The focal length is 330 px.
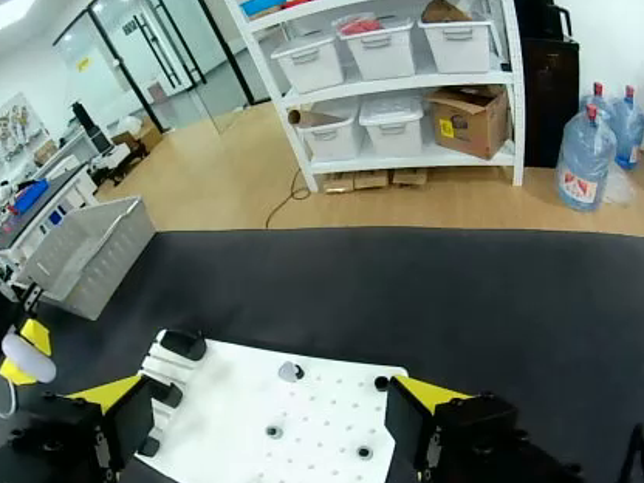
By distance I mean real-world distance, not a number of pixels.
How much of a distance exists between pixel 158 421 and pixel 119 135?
4264mm

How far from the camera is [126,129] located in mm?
3521

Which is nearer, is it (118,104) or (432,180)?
(432,180)

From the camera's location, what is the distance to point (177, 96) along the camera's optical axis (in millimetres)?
3751

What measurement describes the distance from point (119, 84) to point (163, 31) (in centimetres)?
122.4

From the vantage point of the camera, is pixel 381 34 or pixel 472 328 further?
pixel 381 34

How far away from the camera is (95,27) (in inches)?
116.65

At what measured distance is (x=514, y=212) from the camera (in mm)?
1366

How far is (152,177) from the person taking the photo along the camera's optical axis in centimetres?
298.7

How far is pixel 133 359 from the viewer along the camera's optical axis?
354 millimetres

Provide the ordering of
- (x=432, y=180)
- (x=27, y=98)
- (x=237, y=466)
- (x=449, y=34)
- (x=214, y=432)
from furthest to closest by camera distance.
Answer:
(x=27, y=98), (x=432, y=180), (x=449, y=34), (x=214, y=432), (x=237, y=466)

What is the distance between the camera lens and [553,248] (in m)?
0.301

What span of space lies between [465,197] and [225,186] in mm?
1632

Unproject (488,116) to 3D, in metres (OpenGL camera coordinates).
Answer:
(0.757, 0.563, -1.261)

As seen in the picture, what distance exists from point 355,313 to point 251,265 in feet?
0.541

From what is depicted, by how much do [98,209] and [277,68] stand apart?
125.0 cm

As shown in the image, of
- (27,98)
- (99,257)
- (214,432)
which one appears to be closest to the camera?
(214,432)

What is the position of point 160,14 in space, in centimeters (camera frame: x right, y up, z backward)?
(-157.5, 245.1, -252.0)

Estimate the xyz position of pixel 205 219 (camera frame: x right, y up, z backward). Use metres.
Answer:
(-0.763, 0.156, -2.061)

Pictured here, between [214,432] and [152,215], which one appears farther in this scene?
[152,215]

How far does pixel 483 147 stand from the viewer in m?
1.385

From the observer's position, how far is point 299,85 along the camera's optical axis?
4.621ft

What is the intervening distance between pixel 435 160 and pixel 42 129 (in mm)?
4914
